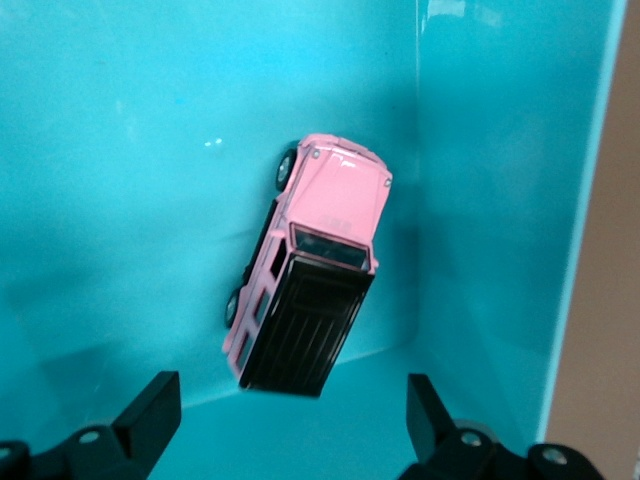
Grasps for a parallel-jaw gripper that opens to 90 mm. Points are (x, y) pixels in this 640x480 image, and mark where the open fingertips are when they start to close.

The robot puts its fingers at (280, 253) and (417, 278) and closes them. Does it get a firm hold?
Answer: No

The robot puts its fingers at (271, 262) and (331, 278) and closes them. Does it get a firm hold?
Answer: No

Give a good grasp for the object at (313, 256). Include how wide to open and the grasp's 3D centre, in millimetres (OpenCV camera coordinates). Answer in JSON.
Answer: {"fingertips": [[218, 308], [376, 250]], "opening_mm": 88, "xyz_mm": [-11, 19, 202]}

